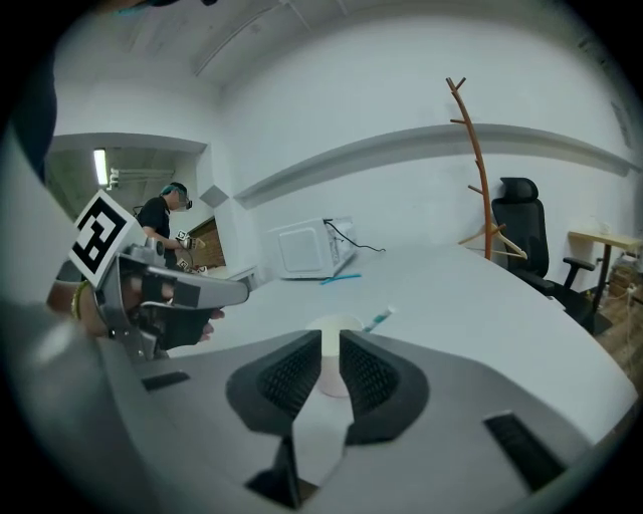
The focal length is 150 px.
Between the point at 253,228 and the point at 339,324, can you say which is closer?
the point at 339,324

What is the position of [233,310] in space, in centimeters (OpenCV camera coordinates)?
(-33.3, 20.1, 48.7)

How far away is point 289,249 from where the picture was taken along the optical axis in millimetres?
650

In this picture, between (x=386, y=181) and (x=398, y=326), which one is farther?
(x=386, y=181)

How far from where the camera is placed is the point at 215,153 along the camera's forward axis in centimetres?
120.1

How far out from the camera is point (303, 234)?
1.965ft

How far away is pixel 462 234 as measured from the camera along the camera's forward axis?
0.802 m

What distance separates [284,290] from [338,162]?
3.249 ft

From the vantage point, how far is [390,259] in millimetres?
738

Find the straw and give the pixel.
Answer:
(379,320)

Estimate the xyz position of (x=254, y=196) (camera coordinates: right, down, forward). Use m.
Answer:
(-0.730, -0.619, 1.438)

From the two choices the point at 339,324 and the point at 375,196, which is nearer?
the point at 339,324

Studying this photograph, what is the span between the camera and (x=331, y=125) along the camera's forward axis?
860 mm

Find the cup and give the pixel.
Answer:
(332, 351)

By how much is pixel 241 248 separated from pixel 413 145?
174.0 centimetres

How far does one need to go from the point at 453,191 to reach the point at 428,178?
18.9 centimetres

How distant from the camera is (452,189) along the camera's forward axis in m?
0.770

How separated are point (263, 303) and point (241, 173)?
1.369 meters

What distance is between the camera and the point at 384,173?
930 mm
